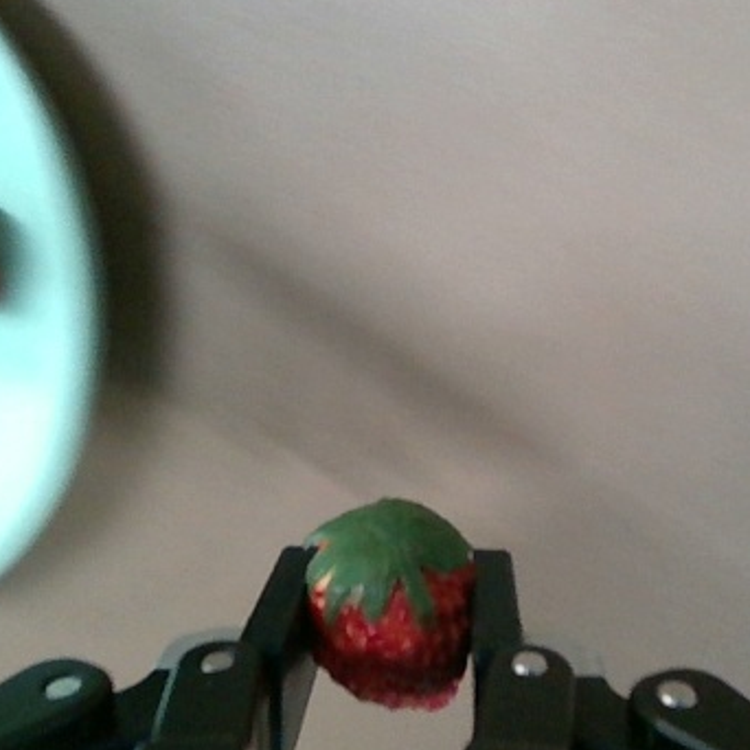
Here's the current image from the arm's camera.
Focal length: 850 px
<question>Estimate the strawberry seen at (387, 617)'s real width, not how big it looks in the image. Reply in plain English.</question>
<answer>Roughly 2.7 centimetres.</answer>
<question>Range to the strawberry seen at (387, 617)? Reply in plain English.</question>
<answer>Looks like 13.3 centimetres.</answer>
